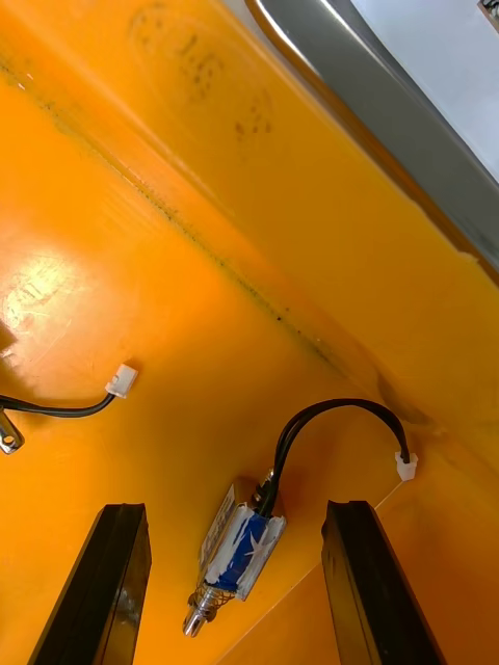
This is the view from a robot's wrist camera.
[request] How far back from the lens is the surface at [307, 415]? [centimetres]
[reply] 11 cm.
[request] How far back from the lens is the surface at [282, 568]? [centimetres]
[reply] 13 cm.
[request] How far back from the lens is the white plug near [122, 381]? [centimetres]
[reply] 11 cm.
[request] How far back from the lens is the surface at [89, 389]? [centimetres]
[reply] 11 cm.
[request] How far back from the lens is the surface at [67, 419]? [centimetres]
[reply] 11 cm.
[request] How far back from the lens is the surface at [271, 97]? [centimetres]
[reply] 4 cm.
